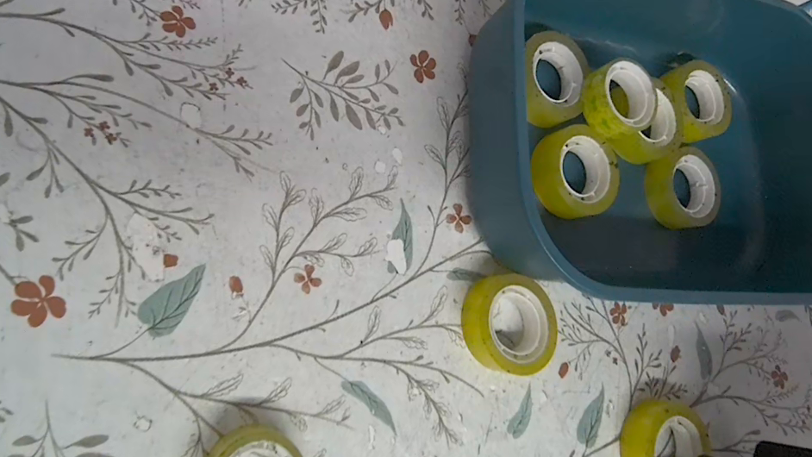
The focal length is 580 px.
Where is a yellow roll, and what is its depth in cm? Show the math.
Location: (511, 328)
Edge pixels: (462, 325), (556, 325)
Apparent span = 556 - 462 = 94 px
Physical span ≈ 5.1 cm
Distance = focal length × physical span / apparent span = 580 × 5.1 / 94 = 31.5 cm
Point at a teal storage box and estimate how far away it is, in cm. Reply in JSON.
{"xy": [781, 249], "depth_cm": 38.0}
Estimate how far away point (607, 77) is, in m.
0.32
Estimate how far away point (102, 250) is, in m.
0.24
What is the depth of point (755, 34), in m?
0.37
